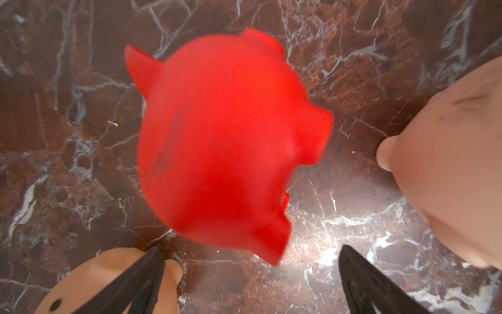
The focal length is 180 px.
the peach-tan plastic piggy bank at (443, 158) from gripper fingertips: 11.3 centimetres.
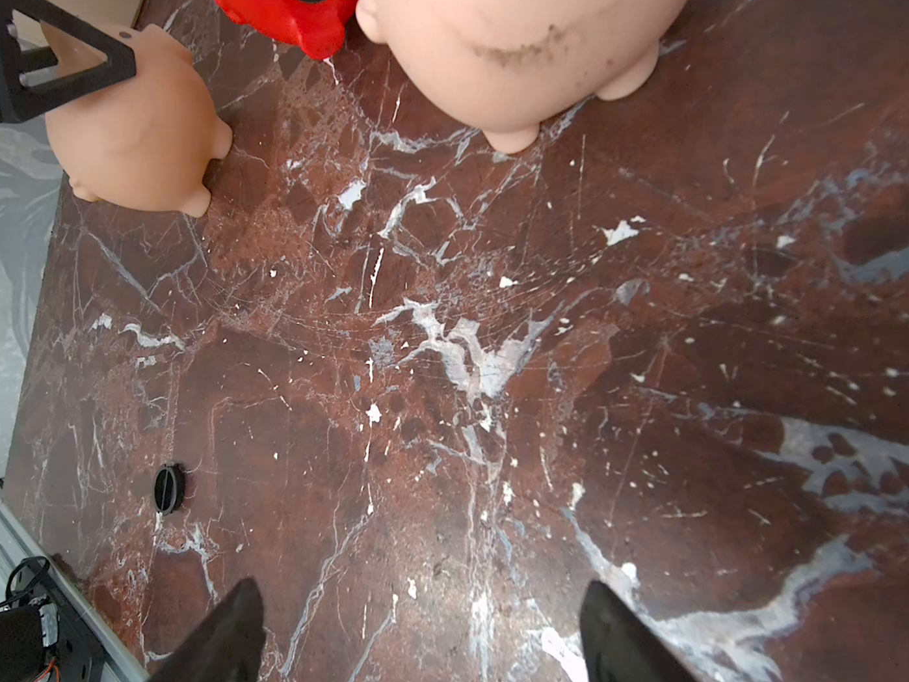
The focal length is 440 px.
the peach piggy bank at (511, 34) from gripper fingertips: 15.0 centimetres.
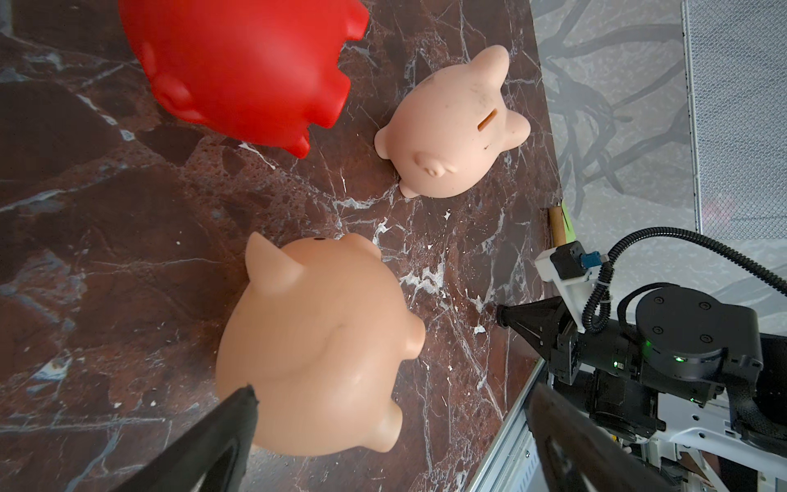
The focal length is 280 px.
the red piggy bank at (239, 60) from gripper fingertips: 14.4 centimetres.
